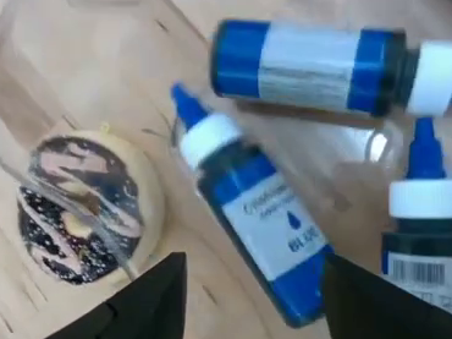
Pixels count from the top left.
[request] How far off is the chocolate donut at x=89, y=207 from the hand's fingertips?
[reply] Estimated at 4.7 inches.
